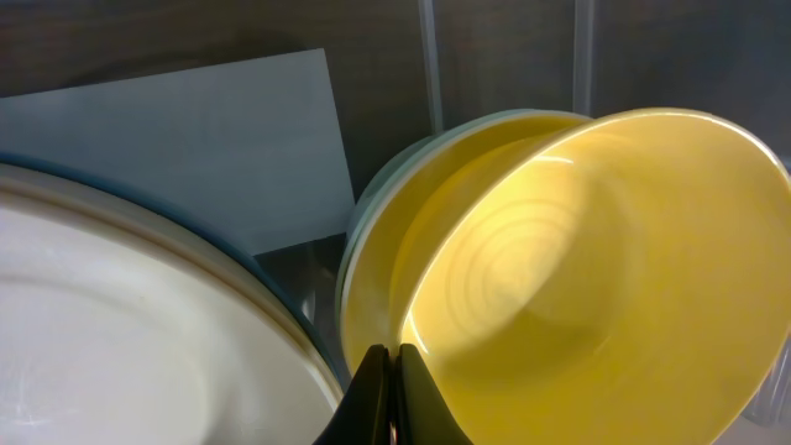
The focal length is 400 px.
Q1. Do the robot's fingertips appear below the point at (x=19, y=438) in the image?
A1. No.

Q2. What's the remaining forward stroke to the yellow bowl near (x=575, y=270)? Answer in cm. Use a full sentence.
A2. Along where the gripper points, the separation between its tips and the yellow bowl near (x=575, y=270) is 5.6 centimeters.

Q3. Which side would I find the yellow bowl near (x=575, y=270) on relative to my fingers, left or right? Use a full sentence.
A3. In this image, the yellow bowl near (x=575, y=270) sits on the gripper's right.

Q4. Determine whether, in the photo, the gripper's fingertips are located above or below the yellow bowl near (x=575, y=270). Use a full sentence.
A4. The gripper's fingertips appear below the yellow bowl near (x=575, y=270) in the photo.

